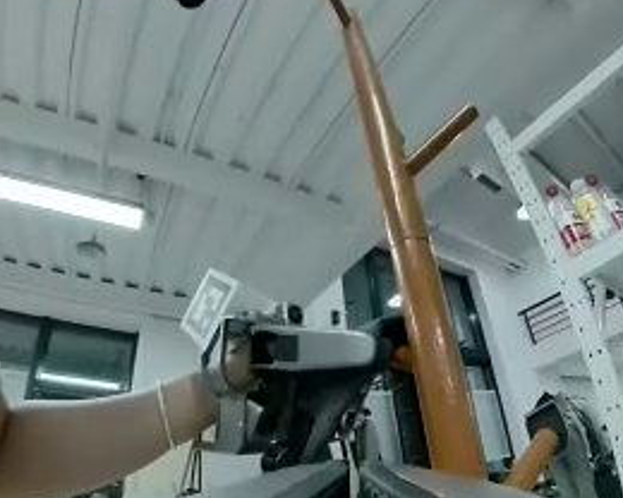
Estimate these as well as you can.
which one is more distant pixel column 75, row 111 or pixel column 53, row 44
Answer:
Pixel column 75, row 111 is the farther one.
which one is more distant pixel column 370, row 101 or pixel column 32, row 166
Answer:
Pixel column 32, row 166 is the farther one.
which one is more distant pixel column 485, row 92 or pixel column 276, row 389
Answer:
Pixel column 485, row 92 is the farther one.
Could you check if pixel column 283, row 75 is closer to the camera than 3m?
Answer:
yes
